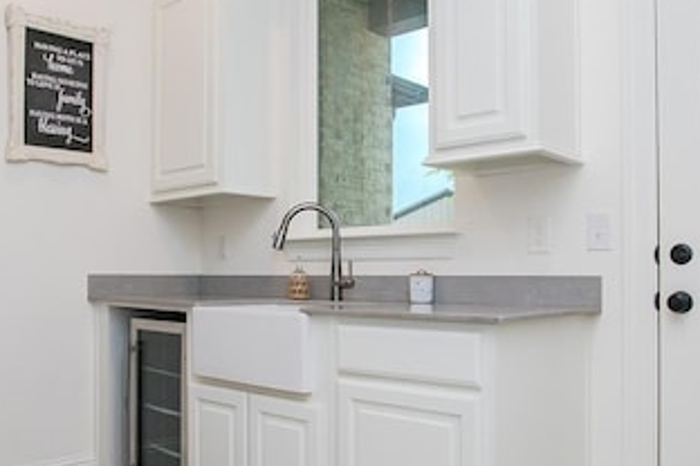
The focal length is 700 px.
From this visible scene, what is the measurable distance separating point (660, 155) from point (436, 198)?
2.71 feet

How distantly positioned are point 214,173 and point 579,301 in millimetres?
1580

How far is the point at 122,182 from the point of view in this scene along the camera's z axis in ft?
10.4

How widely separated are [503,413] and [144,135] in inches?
87.5

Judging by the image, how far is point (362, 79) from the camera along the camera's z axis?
2.98m

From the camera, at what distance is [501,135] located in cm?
209

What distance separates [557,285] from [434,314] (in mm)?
629

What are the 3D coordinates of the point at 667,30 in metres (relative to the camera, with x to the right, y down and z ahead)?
(0.92, -0.59, 2.12)

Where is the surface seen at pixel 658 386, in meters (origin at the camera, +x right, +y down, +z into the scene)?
(0.90, 0.45, 2.08)

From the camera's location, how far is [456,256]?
252cm

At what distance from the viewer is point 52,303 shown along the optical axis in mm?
2903

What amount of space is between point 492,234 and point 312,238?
865 mm

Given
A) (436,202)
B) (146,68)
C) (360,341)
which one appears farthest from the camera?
(146,68)

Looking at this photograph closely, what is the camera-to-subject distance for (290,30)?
318 cm

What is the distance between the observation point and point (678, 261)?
2.06 metres

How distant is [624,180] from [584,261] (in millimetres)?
270

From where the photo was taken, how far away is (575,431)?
2.12m

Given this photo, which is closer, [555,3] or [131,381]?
[555,3]

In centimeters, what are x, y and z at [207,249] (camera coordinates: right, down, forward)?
(-72, 9, 350)

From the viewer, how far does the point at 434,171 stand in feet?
8.90

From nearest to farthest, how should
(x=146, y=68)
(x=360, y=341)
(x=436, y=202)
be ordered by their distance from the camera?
1. (x=360, y=341)
2. (x=436, y=202)
3. (x=146, y=68)

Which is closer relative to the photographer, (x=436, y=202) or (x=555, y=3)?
(x=555, y=3)

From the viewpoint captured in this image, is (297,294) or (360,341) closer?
(360,341)
